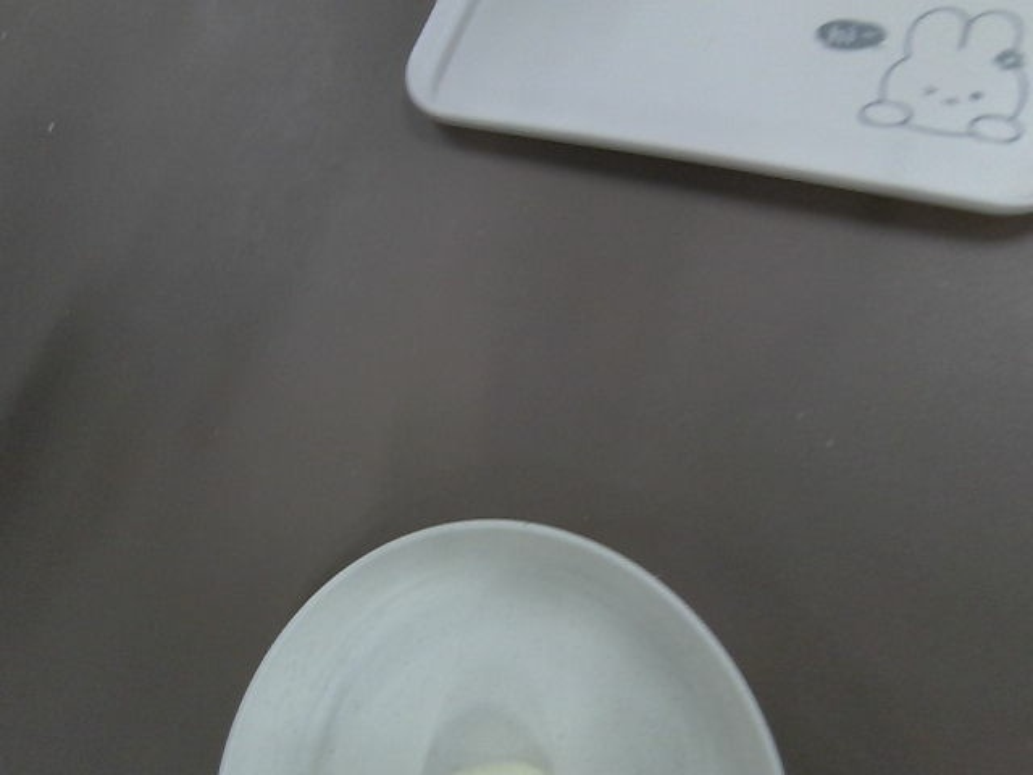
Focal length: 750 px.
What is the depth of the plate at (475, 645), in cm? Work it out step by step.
Real span ≈ 16.5 cm
Opposite edges: (271, 648), (720, 648)
Span in pixels = 720 - 271 = 449 px
Distance = focal length × real span / span in pixels = 750 × 16.5 / 449 = 27.6 cm
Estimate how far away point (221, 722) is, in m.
0.309
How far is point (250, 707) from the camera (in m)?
0.278
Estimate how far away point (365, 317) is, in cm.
35.7
